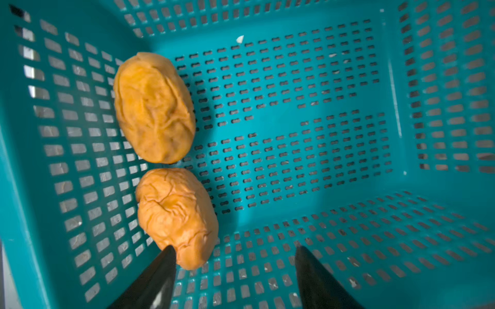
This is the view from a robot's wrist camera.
1. To tow the wrinkled orange potato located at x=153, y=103 closer to the centre of the photo, which side of it should the rope be tied to, left or right?
right
2. Which side edge of the image is the wrinkled orange potato not close to, right or left?
right
